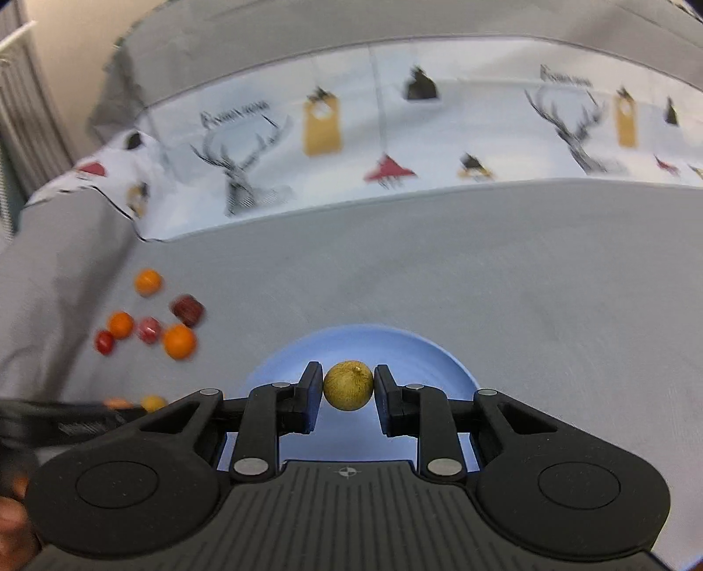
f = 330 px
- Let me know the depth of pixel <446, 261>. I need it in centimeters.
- 35.0 cm
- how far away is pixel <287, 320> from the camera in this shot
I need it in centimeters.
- 33.5 cm
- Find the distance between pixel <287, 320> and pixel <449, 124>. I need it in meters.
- 0.412 m
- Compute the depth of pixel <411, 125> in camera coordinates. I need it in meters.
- 0.482 m
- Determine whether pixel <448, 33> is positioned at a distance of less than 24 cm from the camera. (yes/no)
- no
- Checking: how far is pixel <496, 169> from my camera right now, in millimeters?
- 464 mm
